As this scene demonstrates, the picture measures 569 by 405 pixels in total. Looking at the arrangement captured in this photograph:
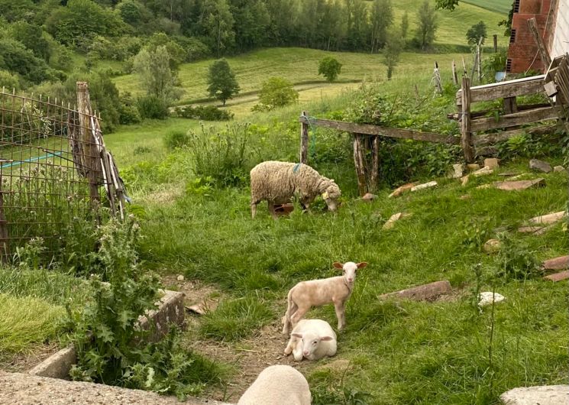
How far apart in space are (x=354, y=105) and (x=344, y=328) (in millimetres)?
7334

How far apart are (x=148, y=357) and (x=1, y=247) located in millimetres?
3140

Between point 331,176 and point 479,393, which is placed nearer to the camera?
point 479,393

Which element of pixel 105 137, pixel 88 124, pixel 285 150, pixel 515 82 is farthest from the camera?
pixel 105 137

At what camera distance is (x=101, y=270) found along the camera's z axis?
717 cm

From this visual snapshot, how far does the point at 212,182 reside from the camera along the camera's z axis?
1261 centimetres

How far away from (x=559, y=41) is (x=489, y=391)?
12.5m

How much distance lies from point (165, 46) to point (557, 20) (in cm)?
6583

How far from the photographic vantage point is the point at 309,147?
42.9ft

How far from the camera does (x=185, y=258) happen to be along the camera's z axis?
27.7ft

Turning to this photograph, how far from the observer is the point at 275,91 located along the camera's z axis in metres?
52.9

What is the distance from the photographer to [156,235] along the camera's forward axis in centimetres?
914

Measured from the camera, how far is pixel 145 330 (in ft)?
17.2

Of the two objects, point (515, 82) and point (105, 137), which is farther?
point (105, 137)

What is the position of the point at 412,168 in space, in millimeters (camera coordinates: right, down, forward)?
(2506, -664, 11328)

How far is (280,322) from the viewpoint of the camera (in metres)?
6.64

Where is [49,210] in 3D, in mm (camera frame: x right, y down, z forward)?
(-3075, 105, 7582)

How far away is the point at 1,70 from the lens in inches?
2279

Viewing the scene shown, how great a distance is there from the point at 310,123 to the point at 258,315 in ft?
18.3

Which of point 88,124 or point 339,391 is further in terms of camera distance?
point 88,124

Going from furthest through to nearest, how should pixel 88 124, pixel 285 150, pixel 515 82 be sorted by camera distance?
pixel 285 150 > pixel 515 82 > pixel 88 124

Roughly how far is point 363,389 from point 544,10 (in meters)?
16.1

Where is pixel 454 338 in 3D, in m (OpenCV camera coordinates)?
(1.51, 1.20, 5.15)
